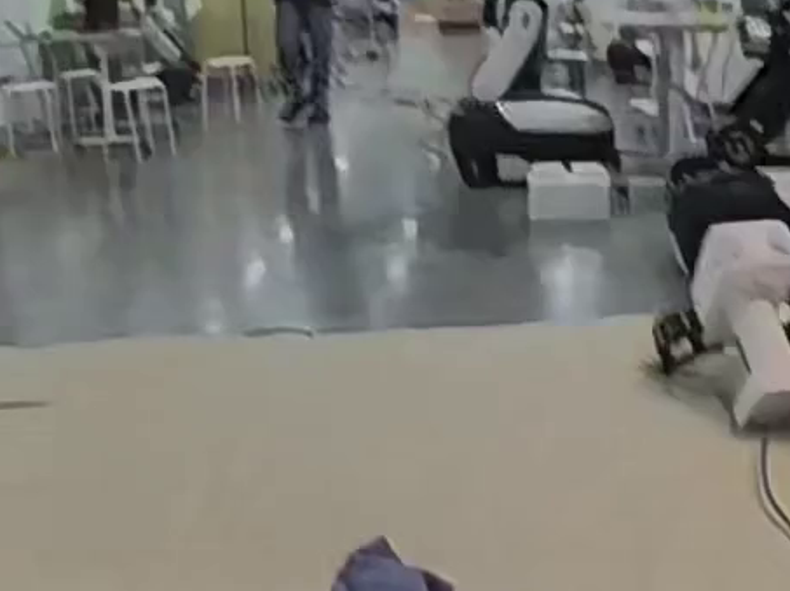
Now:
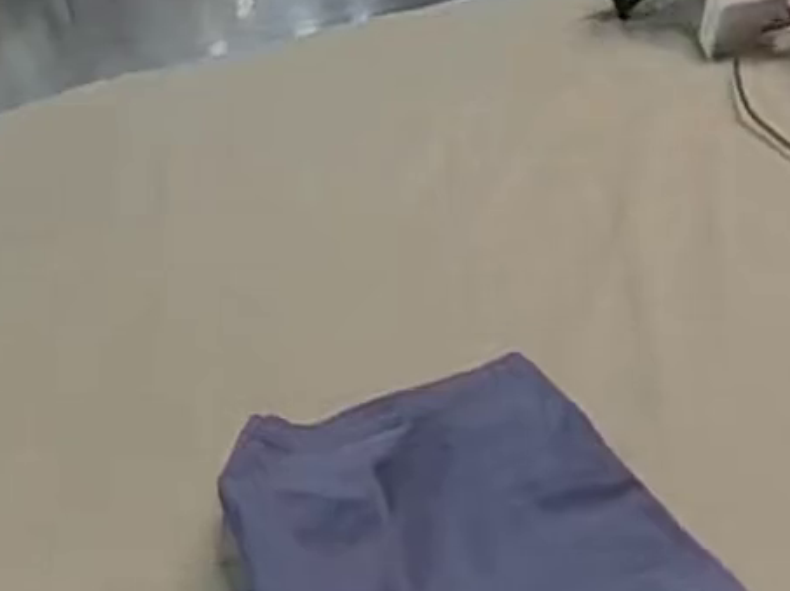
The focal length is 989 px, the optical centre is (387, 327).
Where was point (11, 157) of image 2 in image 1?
[88, 395]
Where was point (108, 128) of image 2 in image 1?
[183, 389]
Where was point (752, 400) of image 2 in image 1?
out of view
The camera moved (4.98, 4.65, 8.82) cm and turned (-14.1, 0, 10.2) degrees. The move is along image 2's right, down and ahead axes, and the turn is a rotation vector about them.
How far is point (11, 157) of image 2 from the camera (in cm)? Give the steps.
Same point in image 1: (88, 395)
Lens distortion: too large to triangulate
Estimated depth ~ 94.3 cm
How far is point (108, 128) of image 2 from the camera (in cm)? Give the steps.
Same point in image 1: (183, 389)
Lens distortion: too large to triangulate
Estimated depth ~ 95.0 cm
